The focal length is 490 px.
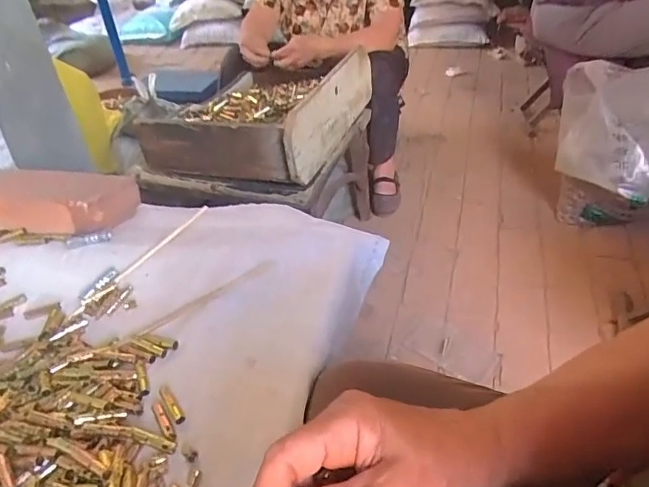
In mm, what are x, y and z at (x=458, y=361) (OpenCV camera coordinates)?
(300, 263, 1099)

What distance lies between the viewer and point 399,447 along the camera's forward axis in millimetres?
236

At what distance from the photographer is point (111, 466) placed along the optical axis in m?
0.364

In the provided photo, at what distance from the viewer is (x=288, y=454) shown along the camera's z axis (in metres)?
0.233

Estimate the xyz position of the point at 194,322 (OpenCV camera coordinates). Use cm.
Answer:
(-12.9, 7.8, 48.6)

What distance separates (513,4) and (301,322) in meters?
2.616

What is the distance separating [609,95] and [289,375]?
1223 mm

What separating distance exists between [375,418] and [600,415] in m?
0.148

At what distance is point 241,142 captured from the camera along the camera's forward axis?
92.7 cm

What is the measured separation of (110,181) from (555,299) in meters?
1.055

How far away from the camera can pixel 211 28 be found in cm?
268.3

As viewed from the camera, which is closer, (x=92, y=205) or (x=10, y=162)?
(x=92, y=205)

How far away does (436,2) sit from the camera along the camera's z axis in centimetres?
253.7

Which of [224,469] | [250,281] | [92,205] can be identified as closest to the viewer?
[224,469]

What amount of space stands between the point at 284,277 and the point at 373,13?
1044 mm

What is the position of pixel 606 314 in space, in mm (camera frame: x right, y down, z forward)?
(673, 169, 1171)

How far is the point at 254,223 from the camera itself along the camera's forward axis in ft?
2.033

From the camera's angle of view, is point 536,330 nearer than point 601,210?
Yes

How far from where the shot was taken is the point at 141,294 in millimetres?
545

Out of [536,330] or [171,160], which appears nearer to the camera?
[171,160]

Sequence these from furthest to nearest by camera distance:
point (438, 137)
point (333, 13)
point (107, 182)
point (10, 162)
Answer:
point (438, 137), point (333, 13), point (10, 162), point (107, 182)

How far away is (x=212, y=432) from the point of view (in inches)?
15.77

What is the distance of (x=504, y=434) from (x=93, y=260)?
501mm
